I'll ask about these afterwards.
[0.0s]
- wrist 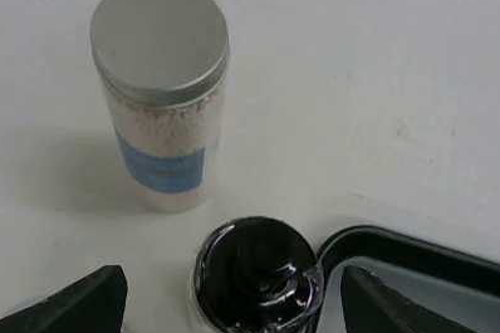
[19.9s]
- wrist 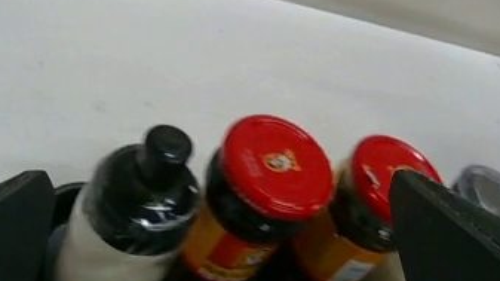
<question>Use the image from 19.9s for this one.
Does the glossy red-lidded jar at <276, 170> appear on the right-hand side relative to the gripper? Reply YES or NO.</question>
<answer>YES</answer>
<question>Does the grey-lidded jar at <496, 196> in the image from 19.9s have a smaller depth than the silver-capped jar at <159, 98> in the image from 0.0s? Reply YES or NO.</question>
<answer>NO</answer>
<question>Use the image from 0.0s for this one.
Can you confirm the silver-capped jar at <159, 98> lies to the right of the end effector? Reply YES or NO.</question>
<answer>NO</answer>
